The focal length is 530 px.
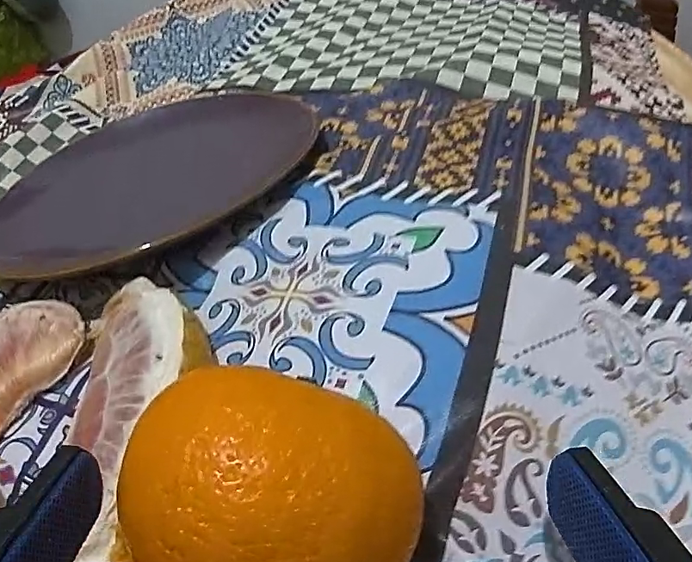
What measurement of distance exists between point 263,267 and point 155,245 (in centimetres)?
4.2

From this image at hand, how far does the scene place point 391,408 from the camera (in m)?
0.15

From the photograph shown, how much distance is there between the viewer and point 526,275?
0.18m

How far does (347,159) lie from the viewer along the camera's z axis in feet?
0.79

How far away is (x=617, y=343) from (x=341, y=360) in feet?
0.31

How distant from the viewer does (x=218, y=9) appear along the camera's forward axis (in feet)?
1.53

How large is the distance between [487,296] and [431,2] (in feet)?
1.15

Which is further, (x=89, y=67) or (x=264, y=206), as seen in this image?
(x=89, y=67)

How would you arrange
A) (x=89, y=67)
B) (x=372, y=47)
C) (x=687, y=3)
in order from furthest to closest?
(x=687, y=3) > (x=89, y=67) > (x=372, y=47)

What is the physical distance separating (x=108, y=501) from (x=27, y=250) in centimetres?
15.5

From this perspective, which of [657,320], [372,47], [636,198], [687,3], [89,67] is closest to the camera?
[657,320]

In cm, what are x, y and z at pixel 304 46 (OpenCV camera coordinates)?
(-3.0, -17.9, 38.0)

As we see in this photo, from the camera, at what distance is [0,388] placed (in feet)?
0.57

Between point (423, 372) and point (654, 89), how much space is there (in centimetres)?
27.8

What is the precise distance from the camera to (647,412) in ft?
0.48

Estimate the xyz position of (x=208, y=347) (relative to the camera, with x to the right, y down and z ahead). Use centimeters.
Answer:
(-4.6, 2.2, 17.4)

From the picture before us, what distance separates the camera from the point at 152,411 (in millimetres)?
102

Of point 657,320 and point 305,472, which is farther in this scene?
point 657,320

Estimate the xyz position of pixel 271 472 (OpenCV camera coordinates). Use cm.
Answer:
(-1.3, 3.3, 8.7)

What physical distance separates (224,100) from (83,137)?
100mm

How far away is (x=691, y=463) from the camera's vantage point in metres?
0.13

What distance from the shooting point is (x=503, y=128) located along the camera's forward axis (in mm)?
249

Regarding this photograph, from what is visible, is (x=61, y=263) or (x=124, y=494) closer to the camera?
(x=124, y=494)
